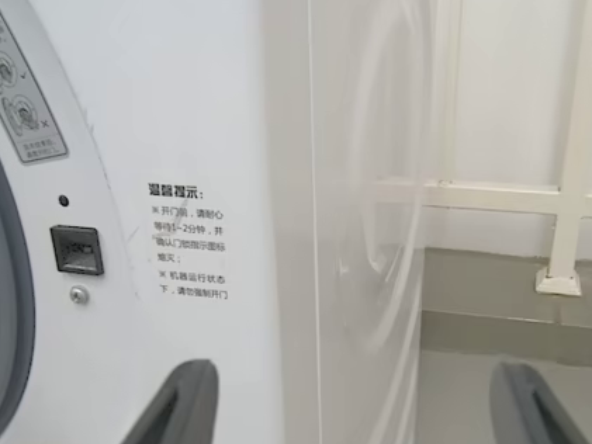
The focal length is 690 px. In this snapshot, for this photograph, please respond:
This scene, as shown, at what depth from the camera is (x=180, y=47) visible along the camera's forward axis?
10.00 inches

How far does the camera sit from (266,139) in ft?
0.849

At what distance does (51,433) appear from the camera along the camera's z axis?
0.365 meters

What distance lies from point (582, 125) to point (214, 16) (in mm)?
1024

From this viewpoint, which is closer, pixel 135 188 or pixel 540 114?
pixel 135 188

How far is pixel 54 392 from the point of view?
0.354 meters

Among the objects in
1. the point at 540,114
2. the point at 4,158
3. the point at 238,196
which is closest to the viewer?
the point at 238,196

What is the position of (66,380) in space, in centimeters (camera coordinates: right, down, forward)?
(-11.7, 8.1, 34.9)

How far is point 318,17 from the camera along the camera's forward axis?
29.5 cm

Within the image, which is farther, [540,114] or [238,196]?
[540,114]

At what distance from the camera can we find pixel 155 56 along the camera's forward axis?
0.257m

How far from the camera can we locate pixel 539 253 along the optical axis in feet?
4.367

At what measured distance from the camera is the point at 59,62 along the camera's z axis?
0.886 feet

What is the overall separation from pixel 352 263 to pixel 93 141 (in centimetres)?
16.8

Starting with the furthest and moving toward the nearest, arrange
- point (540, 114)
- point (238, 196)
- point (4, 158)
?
point (540, 114), point (4, 158), point (238, 196)

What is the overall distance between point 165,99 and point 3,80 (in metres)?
0.086

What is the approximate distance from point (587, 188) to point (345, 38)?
96.4 cm

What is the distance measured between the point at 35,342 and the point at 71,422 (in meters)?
0.047

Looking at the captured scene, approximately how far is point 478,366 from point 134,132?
3.168ft

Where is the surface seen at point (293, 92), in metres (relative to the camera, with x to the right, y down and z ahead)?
(-0.001, -0.049, 0.276)

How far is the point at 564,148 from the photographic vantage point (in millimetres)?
1227

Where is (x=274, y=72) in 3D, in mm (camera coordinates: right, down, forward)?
(-7, -52, 257)
